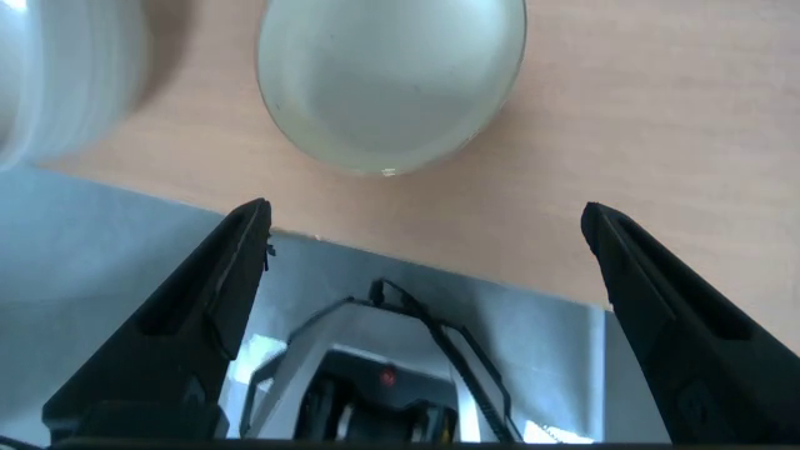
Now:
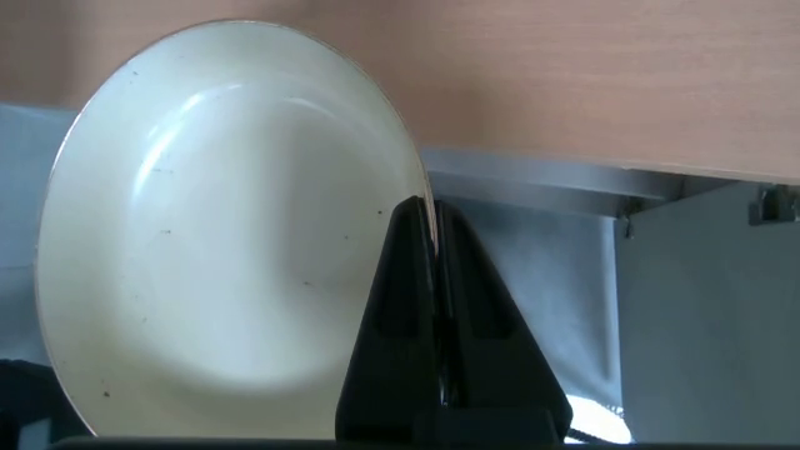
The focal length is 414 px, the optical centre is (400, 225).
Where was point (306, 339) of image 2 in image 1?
out of view
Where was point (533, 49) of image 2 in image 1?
[600, 163]
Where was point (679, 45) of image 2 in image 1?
[766, 182]
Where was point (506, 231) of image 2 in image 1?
hidden
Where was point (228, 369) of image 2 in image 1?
out of view
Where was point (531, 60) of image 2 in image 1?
[598, 176]
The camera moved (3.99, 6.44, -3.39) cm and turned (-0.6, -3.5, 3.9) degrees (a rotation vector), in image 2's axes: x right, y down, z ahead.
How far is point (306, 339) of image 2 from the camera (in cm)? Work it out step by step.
Match in image 1: out of view, so can't triangulate
Depth by eye: about 16.8 cm
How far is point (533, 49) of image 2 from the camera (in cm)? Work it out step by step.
Match in image 1: (600, 163)
Lens distortion: small
Without the rotation = (600, 163) rotated by (0.6, 3.5, -3.9) degrees = (628, 142)
Parallax in x = 628 - 533 = 95 px
Pixels from centre = 628 - 400 = 228 px
Depth = (focal length * move right - pixels from centre * move ahead) / parallax = (414 * 3.99 - 228 * (-3.39)) / 95 = (1651.86 - (-772.92)) / 95 = 2424.78 / 95 = 25.5 cm
